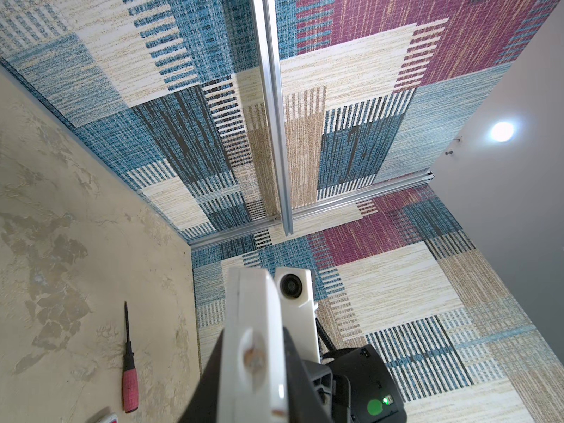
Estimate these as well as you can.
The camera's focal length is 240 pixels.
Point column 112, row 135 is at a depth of 45.2 centimetres.
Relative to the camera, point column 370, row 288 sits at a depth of 81.1 centimetres.
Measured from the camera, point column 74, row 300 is 31.8 centimetres away.
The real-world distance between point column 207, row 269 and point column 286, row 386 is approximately 87.1 centimetres.
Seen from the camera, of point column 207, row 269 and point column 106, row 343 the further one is point column 207, row 269.
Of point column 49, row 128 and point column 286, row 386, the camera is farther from point column 49, row 128.
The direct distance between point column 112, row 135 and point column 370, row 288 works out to 82.2 centimetres.
